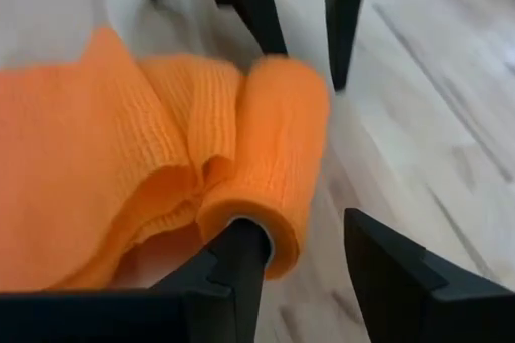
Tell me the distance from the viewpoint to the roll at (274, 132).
About 10.8 centimetres
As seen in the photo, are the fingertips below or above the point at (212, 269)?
Above
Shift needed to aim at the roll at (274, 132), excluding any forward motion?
Left by 1.1 centimetres; up by 2.7 centimetres
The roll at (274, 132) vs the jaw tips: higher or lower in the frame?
Higher
